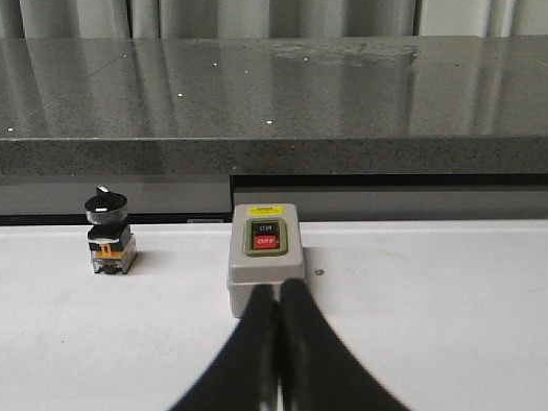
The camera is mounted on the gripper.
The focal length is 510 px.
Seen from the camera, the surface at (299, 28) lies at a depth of 111.8 cm.
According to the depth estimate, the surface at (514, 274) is 46.6 cm from the camera.
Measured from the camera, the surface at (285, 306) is 10.0 cm away.
